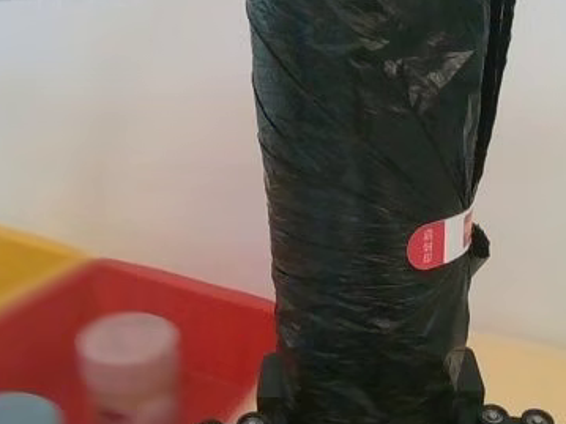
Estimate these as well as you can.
Which object, point x=191, y=237 or the small red sticker seen at x=437, y=241, has more distance to the camera?
Answer: point x=191, y=237
Would point x=279, y=169 be farther from the viewpoint than point x=158, y=186? Return a boolean.
Answer: false
Range to point x=431, y=33? [inches]
Answer: 4.0
Check whether the distance from the camera to point x=120, y=85 is below 24 inches. Return a boolean.
Answer: true
Estimate the distance between the camera and point x=344, y=230. [inches]
Answer: 4.8
I'd like the distance from the camera to point x=164, y=40. [inches]
Answer: 16.6
Straight-line distance, the small red sticker seen at x=437, y=241 to point x=279, y=169? [inches]
Answer: 1.4
